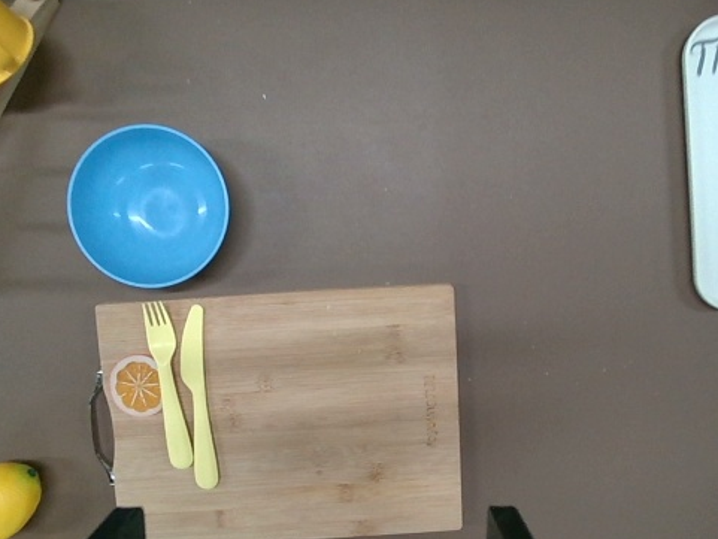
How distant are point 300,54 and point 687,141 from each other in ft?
1.193

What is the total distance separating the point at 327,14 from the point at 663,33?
1.003 ft

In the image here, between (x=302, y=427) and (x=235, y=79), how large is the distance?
1.064 ft

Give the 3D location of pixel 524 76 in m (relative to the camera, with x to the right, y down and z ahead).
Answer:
(0.151, -0.175, 0.536)

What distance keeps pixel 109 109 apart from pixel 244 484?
368mm

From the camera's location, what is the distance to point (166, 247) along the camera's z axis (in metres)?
0.525

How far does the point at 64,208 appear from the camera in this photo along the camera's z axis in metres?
0.534

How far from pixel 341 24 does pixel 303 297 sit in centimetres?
24.8

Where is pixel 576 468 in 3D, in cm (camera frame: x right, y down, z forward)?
(21.2, 19.4, 55.3)

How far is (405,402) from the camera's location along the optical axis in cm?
53.2

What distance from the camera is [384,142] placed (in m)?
0.536

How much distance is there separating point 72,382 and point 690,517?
0.616 m

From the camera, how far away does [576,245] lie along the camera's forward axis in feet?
1.784

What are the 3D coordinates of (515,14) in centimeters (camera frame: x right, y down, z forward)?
(14.1, -23.0, 53.3)

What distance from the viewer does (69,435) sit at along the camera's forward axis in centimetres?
54.3

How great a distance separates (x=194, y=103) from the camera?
53.1 cm

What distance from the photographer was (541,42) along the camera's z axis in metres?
0.535

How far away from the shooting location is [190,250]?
1.704 ft
